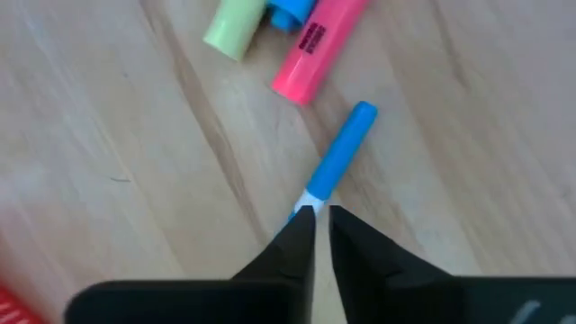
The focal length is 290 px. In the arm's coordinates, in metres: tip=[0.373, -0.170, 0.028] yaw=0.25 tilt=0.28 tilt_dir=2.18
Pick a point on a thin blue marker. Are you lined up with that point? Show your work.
Thin blue marker: at (335, 163)
Where the gripper would land: (318, 202)
Error right in the picture ≈ 0.008 m
Error up in the picture ≈ 0.018 m
Picture right, in the arm's axes = (cos(yaw), sin(yaw)) = (cos(0.25), sin(0.25)) = (0.969, 0.247)
Picture up, in the arm's axes = (-sin(yaw), cos(yaw)) = (-0.247, 0.969)
Move = error right × picture right + error up × picture up = 0.008 × (0.969, 0.247) + 0.018 × (-0.247, 0.969) = (0.003, 0.019) m
Goal = tip + move = (0.373, -0.170) + (0.003, 0.019) = (0.376, -0.151) m
Distance to move = √(0.003² + 0.019²) = 0.019 m
Lined up (within 0.02 m)? 0.019 < 0.02, so yes
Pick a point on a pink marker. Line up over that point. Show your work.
Pink marker: at (335, 17)
Where the gripper would land: (318, 202)
Error right in the picture ≈ 0.006 m
Error up in the picture ≈ 0.078 m
Picture right, in the arm's axes = (cos(yaw), sin(yaw)) = (cos(0.25), sin(0.25)) = (0.969, 0.247)
Picture up, in the arm's axes = (-sin(yaw), cos(yaw)) = (-0.247, 0.969)
Move = error right × picture right + error up × picture up = 0.006 × (0.969, 0.247) + 0.078 × (-0.247, 0.969) = (-0.013, 0.077) m
Goal = tip + move = (0.373, -0.170) + (-0.013, 0.077) = (0.360, -0.093) m
Distance to move = √((-0.013)² + 0.077²) = 0.078 m
Lined up before moving (within 0.02 m)? 0.078 ≥ 0.02, so no
